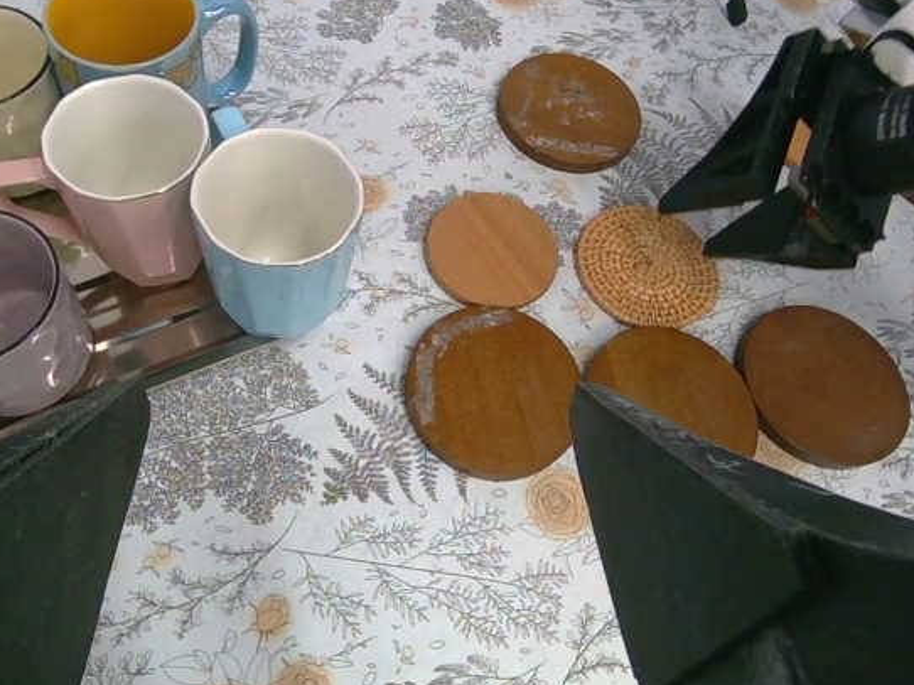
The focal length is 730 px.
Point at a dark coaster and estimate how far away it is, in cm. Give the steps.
Position in the image: (569, 108)
Edge pixels: (503, 80), (633, 145)
Size in the image = √((633 - 503)² + (145 - 80)²) = 145 px
Physical size ≈ 10.8 cm
Distance = focal length × physical size / size in the image = 730 × 10.8 / 145 = 54.4 cm
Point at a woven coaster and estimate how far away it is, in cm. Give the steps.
Position in the image: (646, 265)
Edge pixels: (575, 261), (718, 270)
Size in the image = √((718 - 575)² + (270 - 261)²) = 143 px
Physical size ≈ 10.2 cm
Distance = focal length × physical size / size in the image = 730 × 10.2 / 143 = 52.1 cm
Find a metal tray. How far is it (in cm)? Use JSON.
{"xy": [155, 324], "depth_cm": 44.2}
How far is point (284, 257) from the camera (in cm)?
42.6
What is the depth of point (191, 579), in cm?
38.4
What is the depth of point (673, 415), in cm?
43.6
